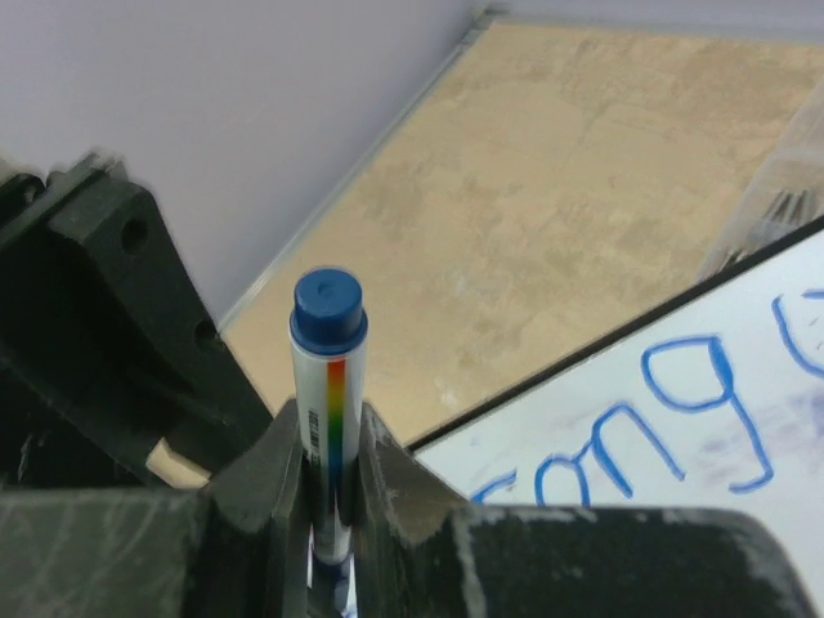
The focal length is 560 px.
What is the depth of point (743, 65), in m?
0.514
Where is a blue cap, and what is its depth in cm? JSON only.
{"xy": [327, 322], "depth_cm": 7.2}
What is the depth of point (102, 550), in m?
0.032
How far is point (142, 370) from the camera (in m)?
0.137
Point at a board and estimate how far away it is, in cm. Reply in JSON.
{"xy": [706, 411], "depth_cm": 24.6}
